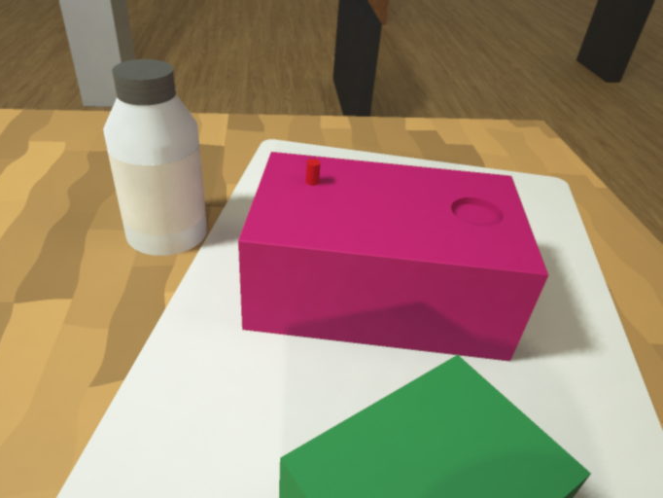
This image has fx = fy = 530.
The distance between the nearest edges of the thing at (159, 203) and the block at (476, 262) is 0.040 meters.
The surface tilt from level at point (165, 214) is 90 deg.
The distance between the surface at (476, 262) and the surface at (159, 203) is 0.171 meters.
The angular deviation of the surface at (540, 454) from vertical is 90 deg.
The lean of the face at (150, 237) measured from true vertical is 1 deg.
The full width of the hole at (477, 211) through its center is 0.026 meters.
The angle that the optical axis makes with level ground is 38 deg.
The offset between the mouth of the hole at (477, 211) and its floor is 0.004 meters.
